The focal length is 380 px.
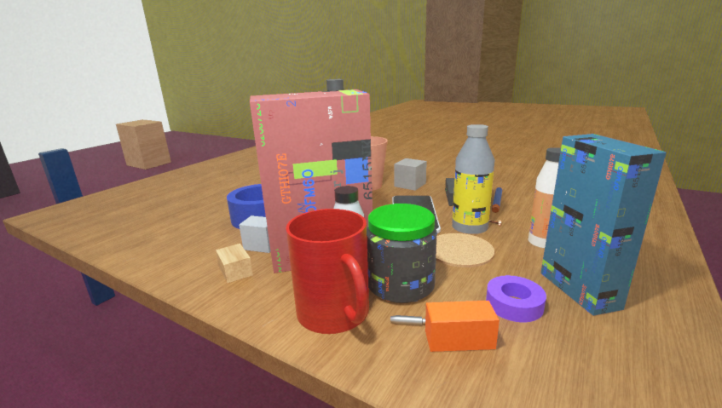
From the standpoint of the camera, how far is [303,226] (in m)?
0.433

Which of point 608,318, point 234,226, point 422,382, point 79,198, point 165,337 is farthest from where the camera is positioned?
point 165,337

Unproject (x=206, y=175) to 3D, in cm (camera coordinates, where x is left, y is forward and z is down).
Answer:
(38.5, 95.2, -7.0)

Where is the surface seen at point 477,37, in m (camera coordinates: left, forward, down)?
(-0.573, 1.875, -0.816)

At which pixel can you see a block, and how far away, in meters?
(255, 234), 0.567 meters

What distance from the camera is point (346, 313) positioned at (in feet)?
1.289

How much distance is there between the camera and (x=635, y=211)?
1.229 ft

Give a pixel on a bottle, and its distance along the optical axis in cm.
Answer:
(473,182), 57.7 cm

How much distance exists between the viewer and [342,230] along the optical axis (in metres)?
0.446

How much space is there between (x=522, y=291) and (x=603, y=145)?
182mm

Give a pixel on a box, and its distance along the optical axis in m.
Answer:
(599, 218), 0.392 m

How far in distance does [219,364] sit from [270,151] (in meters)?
0.978

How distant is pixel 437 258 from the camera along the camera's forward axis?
53.4 cm

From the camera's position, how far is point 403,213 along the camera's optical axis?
45.1 centimetres

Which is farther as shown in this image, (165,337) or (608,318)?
(165,337)

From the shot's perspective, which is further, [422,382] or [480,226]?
[480,226]

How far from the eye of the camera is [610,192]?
37.5 cm

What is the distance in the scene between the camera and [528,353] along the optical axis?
0.370m

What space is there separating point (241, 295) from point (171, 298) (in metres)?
0.087

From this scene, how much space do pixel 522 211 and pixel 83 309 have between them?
162.0 centimetres
